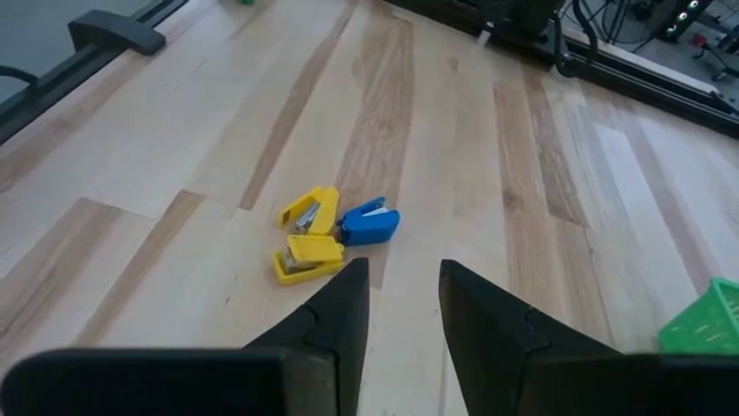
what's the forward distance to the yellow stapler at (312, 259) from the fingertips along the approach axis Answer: 8.7 centimetres.
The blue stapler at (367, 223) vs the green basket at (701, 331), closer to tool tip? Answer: The blue stapler.
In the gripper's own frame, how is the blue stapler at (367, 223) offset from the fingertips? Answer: Left 1.2 centimetres, down 3.4 centimetres and forward 11.8 centimetres.
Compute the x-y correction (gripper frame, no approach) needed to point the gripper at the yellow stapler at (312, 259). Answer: Left 4.2 centimetres and down 4.2 centimetres.
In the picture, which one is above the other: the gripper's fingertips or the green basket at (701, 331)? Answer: The gripper's fingertips.
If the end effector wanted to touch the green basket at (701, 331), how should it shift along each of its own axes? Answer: Right 19.3 centimetres, down 9.5 centimetres and forward 9.4 centimetres.
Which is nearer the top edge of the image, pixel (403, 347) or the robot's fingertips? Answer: The robot's fingertips.
